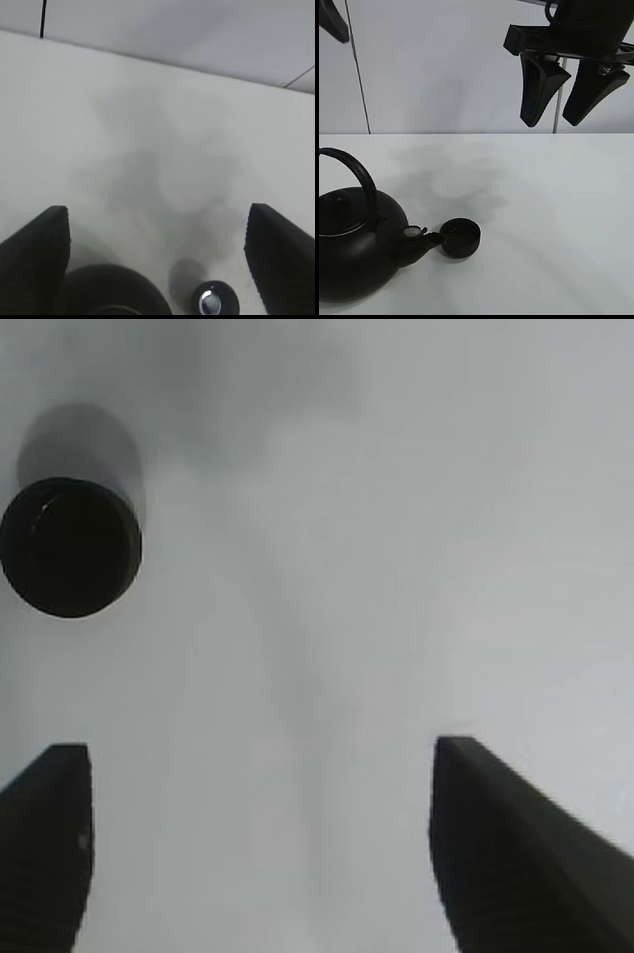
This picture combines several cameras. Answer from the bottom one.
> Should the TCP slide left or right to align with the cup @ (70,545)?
left
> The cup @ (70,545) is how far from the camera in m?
0.33 m
